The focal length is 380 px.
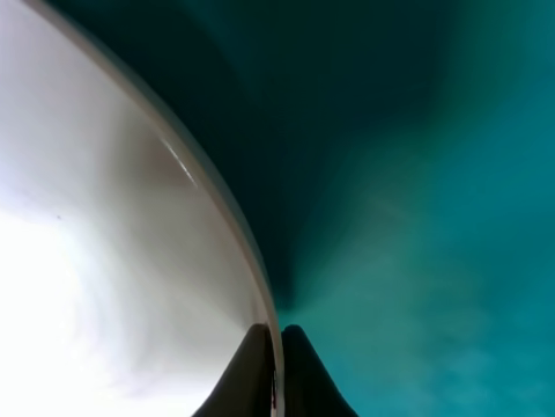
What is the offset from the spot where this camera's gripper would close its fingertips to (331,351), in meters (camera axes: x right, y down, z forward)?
(0.017, 0.010, 0.021)

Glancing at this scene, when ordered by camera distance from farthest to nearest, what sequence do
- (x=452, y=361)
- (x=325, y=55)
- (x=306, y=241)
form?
(x=452, y=361) > (x=306, y=241) > (x=325, y=55)

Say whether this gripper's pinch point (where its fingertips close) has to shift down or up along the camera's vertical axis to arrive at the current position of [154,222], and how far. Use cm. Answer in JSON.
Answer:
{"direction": "up", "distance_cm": 3.1}

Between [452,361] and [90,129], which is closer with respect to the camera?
[90,129]

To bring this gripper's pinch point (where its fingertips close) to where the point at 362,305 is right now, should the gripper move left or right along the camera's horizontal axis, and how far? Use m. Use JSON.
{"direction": "right", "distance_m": 0.025}

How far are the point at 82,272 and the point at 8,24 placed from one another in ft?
0.206

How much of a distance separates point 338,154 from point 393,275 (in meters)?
0.038

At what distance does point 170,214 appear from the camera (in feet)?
0.299

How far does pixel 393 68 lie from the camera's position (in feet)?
0.234

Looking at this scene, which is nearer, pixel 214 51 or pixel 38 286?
pixel 214 51

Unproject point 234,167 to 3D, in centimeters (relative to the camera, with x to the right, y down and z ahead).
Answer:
(-1.0, -0.9, 8.5)

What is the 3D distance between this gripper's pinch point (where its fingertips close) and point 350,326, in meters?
0.027

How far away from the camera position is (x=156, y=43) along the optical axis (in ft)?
0.237

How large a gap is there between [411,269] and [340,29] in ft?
0.199

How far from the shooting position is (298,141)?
0.081 metres

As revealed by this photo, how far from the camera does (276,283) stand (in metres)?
0.103

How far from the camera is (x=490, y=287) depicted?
9.8 centimetres

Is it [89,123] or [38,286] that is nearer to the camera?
[89,123]

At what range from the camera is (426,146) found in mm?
79

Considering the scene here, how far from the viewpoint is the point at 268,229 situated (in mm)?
94

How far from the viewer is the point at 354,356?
11.7cm

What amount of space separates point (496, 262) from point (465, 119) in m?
0.040

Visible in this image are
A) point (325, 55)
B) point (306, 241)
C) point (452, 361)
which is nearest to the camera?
point (325, 55)

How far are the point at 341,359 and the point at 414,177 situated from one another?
65mm

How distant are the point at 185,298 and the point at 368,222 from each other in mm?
54

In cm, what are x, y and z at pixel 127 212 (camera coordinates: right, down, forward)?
(-3.7, 0.1, 9.3)

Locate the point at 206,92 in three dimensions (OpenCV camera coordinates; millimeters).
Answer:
(-15, -24, 77)
